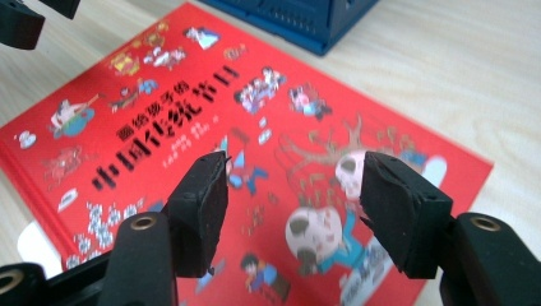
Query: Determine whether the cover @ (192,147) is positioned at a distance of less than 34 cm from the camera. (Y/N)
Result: Y
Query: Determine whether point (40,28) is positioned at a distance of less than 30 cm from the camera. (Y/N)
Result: Y
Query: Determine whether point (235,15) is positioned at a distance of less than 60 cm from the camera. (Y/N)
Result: Y
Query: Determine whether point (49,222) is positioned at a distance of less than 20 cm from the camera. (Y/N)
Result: Y
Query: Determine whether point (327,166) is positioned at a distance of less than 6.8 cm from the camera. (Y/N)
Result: N
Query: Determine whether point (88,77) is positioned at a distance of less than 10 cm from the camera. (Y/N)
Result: N
